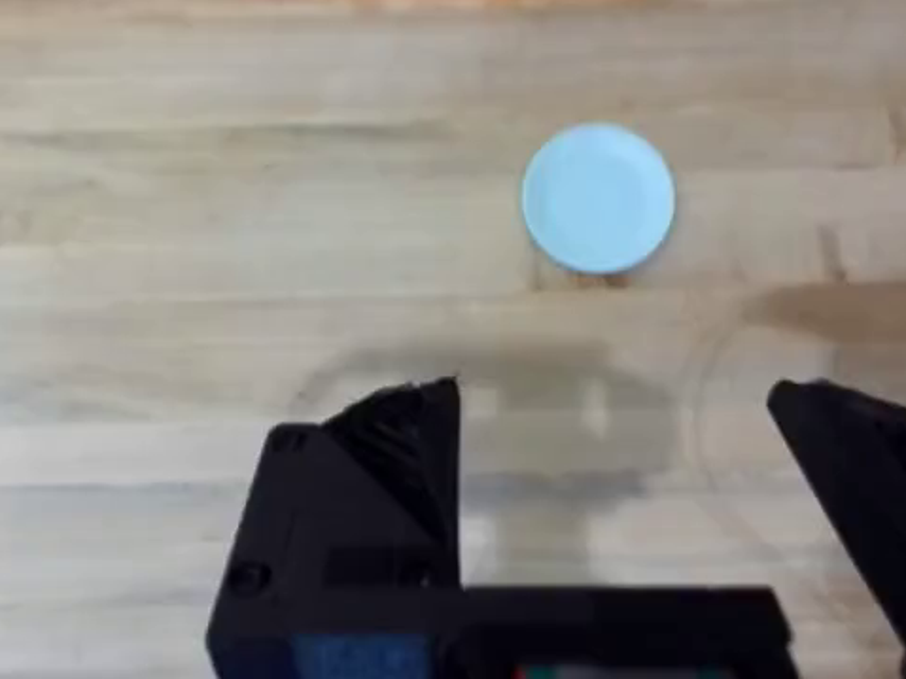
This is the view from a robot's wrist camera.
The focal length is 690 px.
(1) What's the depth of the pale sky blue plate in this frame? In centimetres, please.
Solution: 52.4 centimetres
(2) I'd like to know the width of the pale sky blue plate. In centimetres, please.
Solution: 11.4 centimetres
